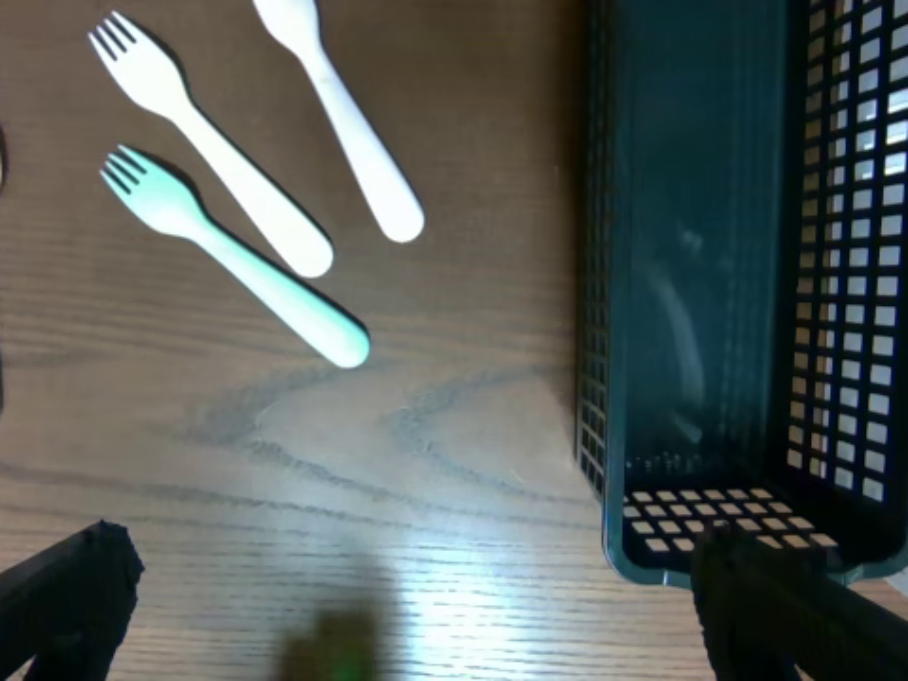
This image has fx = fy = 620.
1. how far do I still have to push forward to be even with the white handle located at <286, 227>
That'd be 22.5cm.
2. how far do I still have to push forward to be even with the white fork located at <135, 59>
That'd be 25.0cm.
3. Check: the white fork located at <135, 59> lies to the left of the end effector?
yes
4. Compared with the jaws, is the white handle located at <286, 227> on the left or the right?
From what I can see, left.
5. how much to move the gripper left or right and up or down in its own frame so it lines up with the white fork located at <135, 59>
Go 13.0cm left and 6.5cm up.
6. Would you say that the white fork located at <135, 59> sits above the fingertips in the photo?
Yes.
